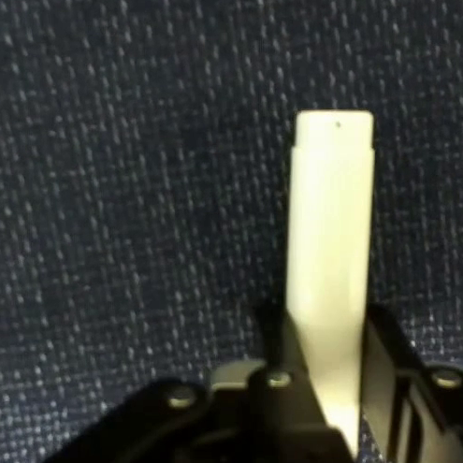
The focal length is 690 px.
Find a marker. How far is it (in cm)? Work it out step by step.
Position in the image: (329, 234)
Edges: (286, 281), (368, 285)
Size in pixels = sqrt((368 - 286)**2 + (285 - 281)**2) = 82 px
True size ~ 1.8 cm
Depth = focal length * true size / size in pixels = 690 * 1.8 / 82 = 15.1 cm
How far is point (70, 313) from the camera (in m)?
0.161
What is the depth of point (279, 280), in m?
0.162
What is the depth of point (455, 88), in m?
0.154
